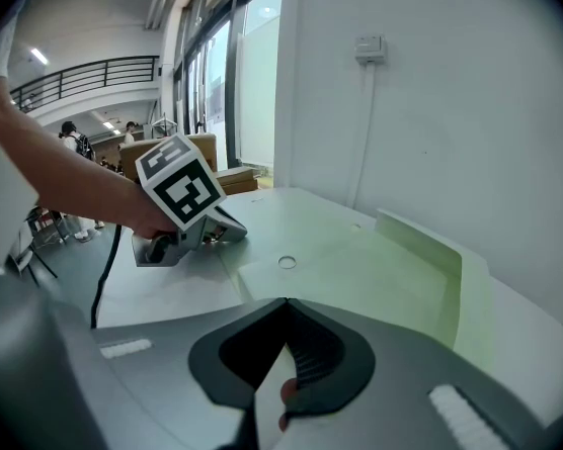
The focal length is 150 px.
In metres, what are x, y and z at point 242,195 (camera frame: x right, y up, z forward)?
(-0.143, 0.107, 0.551)

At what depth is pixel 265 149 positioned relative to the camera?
3.841ft

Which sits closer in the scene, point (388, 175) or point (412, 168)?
point (412, 168)

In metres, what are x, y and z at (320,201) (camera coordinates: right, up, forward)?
(0.129, 0.078, 0.497)

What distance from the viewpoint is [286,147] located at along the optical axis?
0.584 metres

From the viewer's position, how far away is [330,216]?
0.397 meters

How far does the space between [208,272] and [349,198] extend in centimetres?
45.9

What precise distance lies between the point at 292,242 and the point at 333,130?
403 millimetres

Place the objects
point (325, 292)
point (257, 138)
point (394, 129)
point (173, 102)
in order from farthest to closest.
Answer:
point (173, 102)
point (257, 138)
point (394, 129)
point (325, 292)

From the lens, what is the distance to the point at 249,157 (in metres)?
1.376

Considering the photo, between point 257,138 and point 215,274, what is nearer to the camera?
point 215,274

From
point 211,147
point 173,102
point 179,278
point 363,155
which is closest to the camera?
point 179,278

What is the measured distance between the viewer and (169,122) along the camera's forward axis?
217.9 centimetres

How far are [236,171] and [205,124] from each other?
1742 mm

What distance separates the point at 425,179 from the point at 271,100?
1114 millimetres

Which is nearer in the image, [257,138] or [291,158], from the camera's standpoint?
[291,158]

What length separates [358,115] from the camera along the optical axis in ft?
1.208

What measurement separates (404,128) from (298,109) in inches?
14.83

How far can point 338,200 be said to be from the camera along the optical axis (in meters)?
0.518

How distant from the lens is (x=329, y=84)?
38.3cm

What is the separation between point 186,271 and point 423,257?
1.408 feet

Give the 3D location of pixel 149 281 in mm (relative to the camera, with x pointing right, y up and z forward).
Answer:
(-222, -95, 205)

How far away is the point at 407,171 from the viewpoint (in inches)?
12.95
